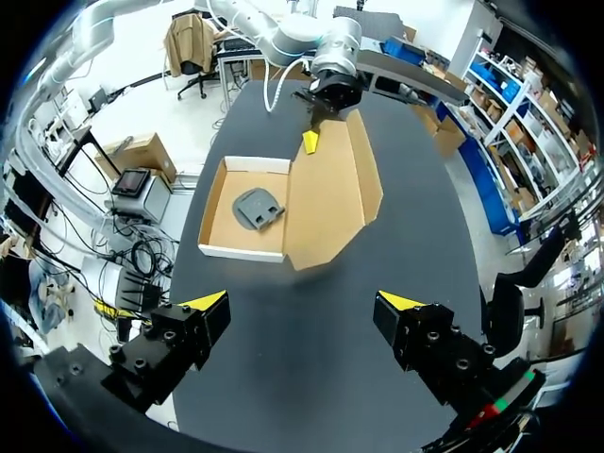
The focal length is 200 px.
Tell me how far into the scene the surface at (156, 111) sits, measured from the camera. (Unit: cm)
It's 165.3cm away.

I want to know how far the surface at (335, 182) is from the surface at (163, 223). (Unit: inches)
roughly 46.2in

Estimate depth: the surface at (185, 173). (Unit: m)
Looks like 1.263m.

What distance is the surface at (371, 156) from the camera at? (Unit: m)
0.209m.

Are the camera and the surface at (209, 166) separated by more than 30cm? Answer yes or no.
yes

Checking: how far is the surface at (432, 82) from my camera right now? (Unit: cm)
About 127.6cm.

